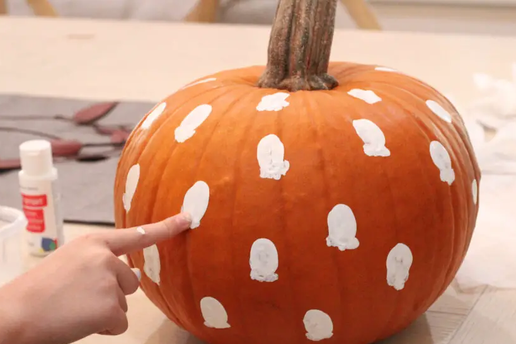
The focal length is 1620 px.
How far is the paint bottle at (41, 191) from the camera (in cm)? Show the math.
Edge pixels: (33, 139), (47, 254)
Actual size ≈ 9.8 cm
Size in the image = √((47 − 33)² + (254 − 139)²) = 116 px
Distance = focal length × actual size ÷ size in the image = 1620 × 9.8 ÷ 116 = 136.9 cm
